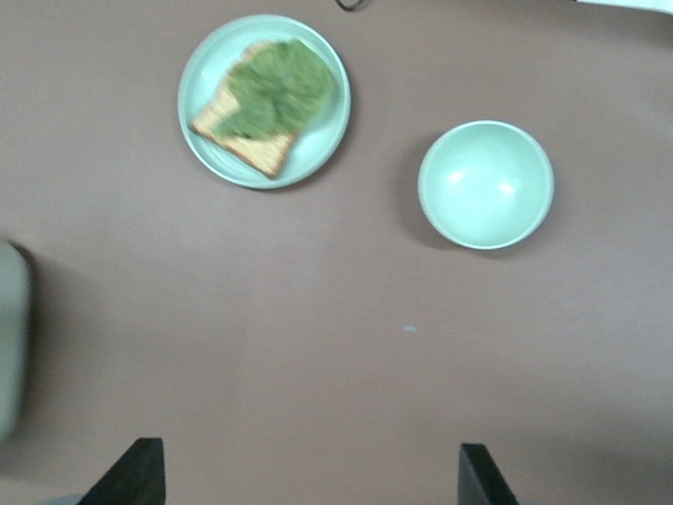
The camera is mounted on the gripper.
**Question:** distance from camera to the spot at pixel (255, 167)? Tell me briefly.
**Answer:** Depth: 59.1 cm.

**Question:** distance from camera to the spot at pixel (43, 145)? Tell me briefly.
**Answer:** Depth: 63.9 cm.

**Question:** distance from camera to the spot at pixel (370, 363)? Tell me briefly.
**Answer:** Depth: 57.8 cm.

